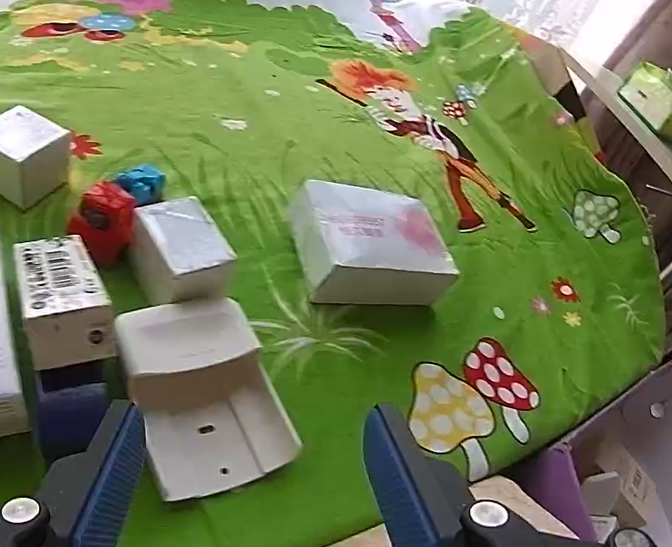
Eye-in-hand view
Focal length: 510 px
<question>Depth-wise, which is further back, the point at <544, 321> or the point at <129, 468>?</question>
<answer>The point at <544, 321>.</answer>
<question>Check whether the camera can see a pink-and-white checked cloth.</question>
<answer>Nope.</answer>
<question>Any cube-like box in view?</question>
<answer>Yep.</answer>
<question>Point to a larger flat white box, then give the depth in mm. (Use 'n/a' if it's out of view.)</question>
<answer><369, 243>, 284 millimeters</answer>
<question>At which pixel can you see a green cartoon-printed cloth, and how far away, in mm? (Use 'n/a' if it's out of view.)</question>
<answer><178, 101>, 360 millimeters</answer>
